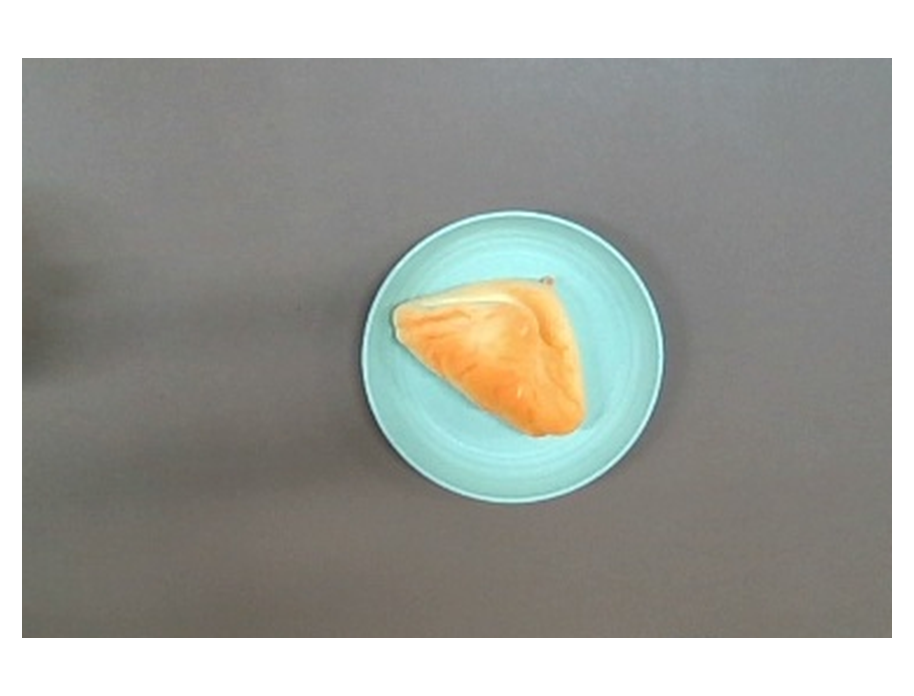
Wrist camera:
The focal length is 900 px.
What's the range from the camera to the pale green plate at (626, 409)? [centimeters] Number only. 61.9
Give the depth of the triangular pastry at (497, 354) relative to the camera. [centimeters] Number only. 58.1
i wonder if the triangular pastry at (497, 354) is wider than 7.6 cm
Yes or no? yes
